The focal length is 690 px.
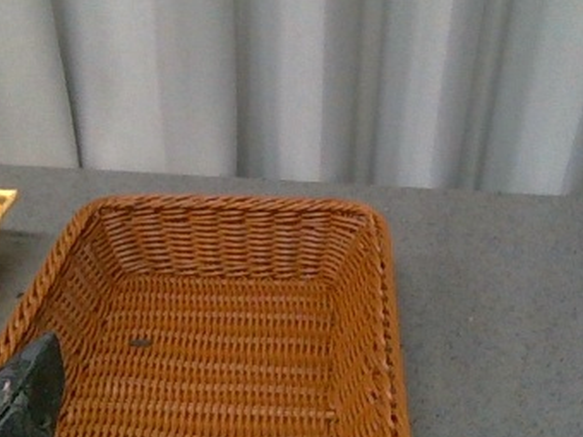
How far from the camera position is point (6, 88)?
2.217 ft

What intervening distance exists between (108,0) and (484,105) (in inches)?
15.22

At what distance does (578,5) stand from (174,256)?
16.55 inches

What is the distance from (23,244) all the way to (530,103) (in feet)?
1.643

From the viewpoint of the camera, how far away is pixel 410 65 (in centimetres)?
66.9

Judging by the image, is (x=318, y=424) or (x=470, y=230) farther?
(x=470, y=230)

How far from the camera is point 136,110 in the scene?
69.2cm

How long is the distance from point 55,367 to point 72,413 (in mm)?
362

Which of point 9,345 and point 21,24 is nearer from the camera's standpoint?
point 9,345

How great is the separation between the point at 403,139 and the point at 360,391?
0.367 m

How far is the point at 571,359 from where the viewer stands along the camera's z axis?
0.495m

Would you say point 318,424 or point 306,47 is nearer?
point 318,424

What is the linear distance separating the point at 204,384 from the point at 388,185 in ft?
1.222

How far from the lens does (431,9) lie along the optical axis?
2.073 feet

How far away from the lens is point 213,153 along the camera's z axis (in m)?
0.717

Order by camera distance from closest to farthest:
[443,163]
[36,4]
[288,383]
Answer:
[288,383] → [36,4] → [443,163]

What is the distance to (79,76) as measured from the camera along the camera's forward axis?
0.691 m

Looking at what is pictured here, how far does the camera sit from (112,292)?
0.528m

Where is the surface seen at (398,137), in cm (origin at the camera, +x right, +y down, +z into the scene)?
(11.2, -8.5, 71.6)

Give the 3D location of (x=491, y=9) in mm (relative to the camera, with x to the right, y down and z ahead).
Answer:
(190, -200, 648)

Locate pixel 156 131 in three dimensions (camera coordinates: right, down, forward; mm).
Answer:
(-139, -91, 700)

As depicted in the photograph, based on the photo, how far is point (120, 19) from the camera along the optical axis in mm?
639

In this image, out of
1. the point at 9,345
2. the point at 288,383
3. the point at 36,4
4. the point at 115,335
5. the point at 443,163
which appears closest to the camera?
the point at 9,345
